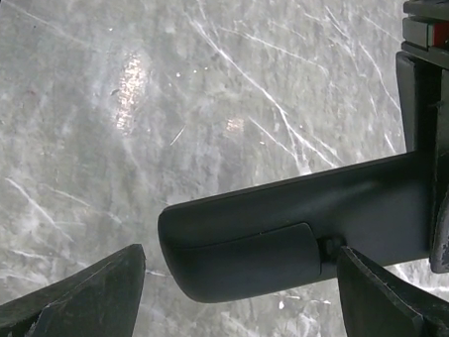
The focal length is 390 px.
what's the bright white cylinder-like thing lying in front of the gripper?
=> it's actually black, not white.
lateral delta fingertips to the whitish sheen near x=131, y=81
Answer in millimeters. Answer in JSON. Positive means right.
=> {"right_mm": -82}
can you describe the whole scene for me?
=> a dark, smooth, elongated object with a rounded end and a panel-like seam lies on a grey marbled surface with pale veins. two dark gripper fingers poke in from the bottom edge, and another dark piece with a bit of red sits at the upper right. light reflects off the surface near the upper left.
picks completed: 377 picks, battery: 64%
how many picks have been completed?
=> 377 picks
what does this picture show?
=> a close-up of a black elongated object on a grey marble-look surface, with dark gripper fingertips at the bottom.
